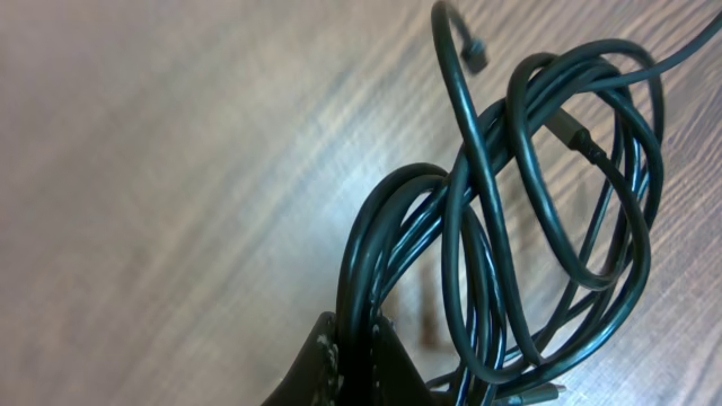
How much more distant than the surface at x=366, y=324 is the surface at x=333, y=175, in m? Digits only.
0.157

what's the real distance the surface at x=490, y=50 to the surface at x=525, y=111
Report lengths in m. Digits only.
0.190

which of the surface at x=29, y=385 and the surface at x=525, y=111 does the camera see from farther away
surface at x=29, y=385

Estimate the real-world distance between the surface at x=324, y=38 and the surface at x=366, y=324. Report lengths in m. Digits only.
0.234

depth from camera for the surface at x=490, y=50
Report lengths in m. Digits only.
0.261

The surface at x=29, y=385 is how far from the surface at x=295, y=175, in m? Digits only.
0.206

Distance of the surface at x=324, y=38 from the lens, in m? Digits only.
0.266

